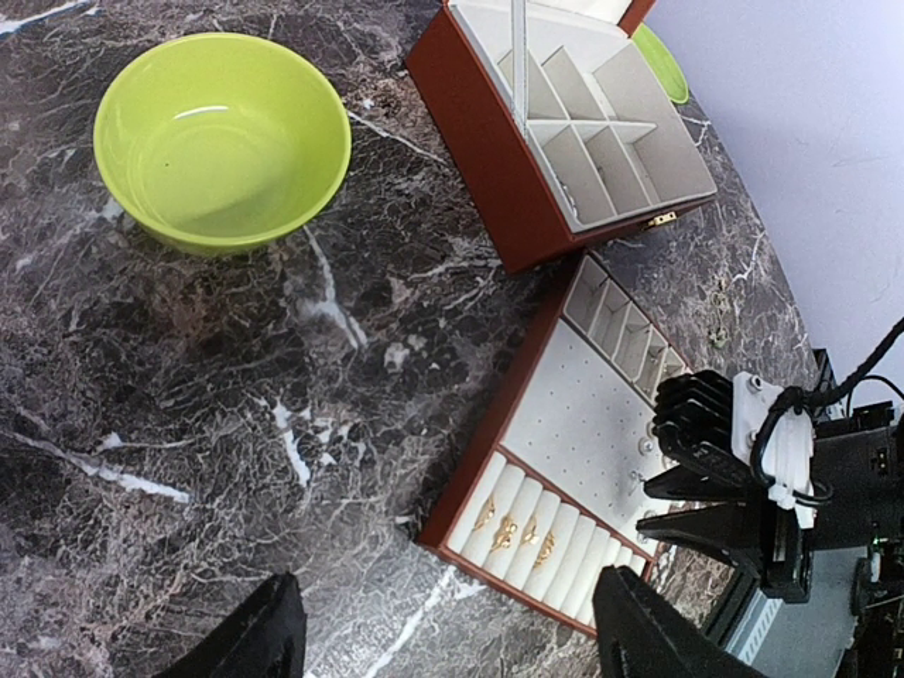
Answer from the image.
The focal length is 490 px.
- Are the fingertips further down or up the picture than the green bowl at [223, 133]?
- down
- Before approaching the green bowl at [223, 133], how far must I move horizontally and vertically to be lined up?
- left by 11.2 cm, up by 9.6 cm
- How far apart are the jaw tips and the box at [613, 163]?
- approx. 34.9 cm
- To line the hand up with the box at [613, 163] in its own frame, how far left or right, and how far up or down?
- right by 13.3 cm, up by 7.3 cm
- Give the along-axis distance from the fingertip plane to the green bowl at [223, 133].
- approx. 17.3 cm
